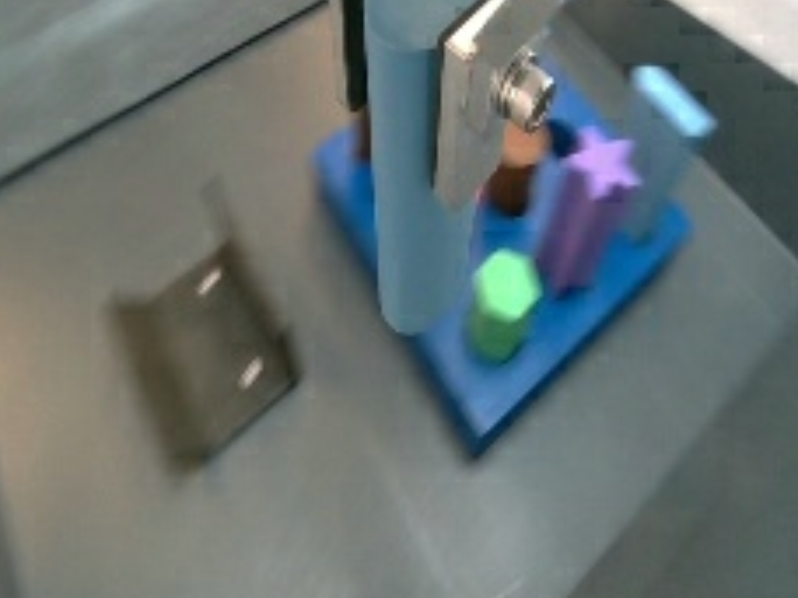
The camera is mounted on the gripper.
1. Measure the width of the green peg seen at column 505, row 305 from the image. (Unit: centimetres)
3.8
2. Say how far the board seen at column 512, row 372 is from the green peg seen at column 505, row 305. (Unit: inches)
2.2
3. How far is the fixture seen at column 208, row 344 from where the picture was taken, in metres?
0.443
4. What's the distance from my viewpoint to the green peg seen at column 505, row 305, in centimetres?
35.5
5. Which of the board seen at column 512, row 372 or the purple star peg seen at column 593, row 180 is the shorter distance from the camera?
purple star peg
